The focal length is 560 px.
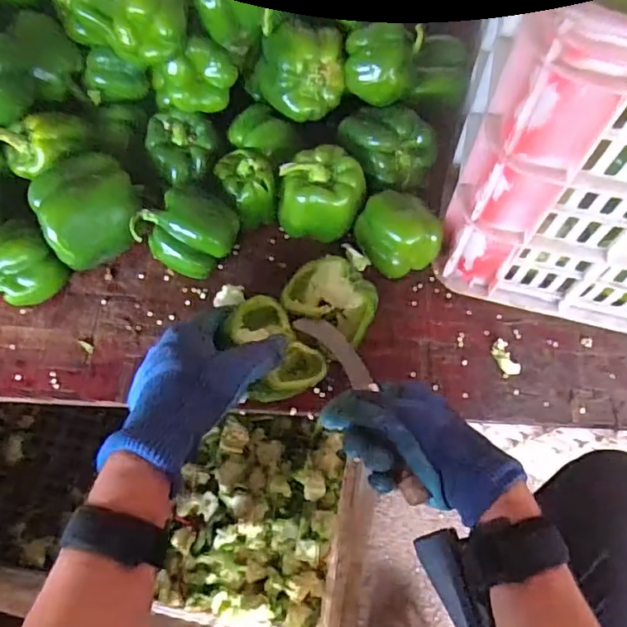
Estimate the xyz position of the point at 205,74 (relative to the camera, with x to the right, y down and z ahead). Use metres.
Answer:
(-0.099, -0.219, 0.512)

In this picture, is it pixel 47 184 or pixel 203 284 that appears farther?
pixel 203 284

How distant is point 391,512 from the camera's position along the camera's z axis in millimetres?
792

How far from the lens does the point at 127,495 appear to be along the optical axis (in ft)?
1.096

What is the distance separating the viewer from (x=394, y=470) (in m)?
0.412

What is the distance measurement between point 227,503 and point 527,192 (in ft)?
1.702

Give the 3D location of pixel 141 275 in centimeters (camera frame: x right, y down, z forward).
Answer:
(-16.6, -3.7, 54.1)

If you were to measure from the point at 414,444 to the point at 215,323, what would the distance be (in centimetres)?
18.2

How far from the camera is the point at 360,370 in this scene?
1.501 ft

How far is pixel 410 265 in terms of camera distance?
20.23 inches

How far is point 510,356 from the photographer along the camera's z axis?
50.5cm

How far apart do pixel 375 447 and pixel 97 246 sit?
30.0 centimetres

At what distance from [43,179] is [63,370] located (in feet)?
0.557

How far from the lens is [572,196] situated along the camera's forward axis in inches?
15.71

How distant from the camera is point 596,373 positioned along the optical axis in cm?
50.5

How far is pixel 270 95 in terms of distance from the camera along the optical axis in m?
0.531

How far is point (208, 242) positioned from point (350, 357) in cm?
15.9

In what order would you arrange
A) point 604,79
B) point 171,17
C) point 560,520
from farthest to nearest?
point 560,520
point 171,17
point 604,79

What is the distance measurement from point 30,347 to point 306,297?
0.842 feet

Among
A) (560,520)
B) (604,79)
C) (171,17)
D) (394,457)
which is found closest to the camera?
(604,79)

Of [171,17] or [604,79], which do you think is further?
[171,17]

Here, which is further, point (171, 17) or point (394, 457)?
point (171, 17)

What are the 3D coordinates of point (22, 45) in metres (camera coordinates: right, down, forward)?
(-0.266, -0.245, 0.511)
